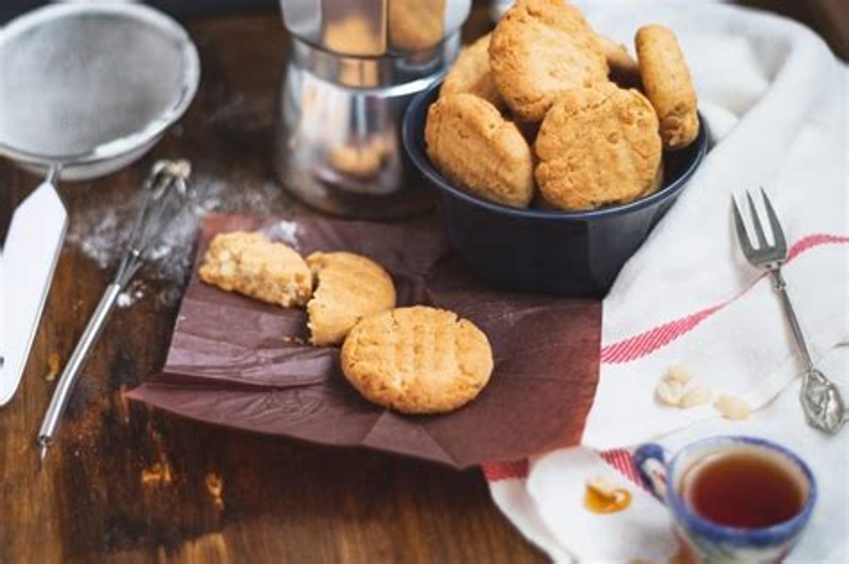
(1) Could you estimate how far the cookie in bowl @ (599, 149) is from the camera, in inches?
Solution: Roughly 34.0 in.
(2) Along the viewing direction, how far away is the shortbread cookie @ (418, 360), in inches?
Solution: Roughly 33.4 in.
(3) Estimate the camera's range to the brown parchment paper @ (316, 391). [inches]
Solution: Roughly 34.1 in.
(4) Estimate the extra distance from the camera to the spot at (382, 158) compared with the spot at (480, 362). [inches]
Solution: Roughly 5.5 in.
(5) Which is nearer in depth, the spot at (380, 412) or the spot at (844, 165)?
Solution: The spot at (380, 412).
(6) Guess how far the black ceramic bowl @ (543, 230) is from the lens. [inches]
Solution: Roughly 34.8 in.
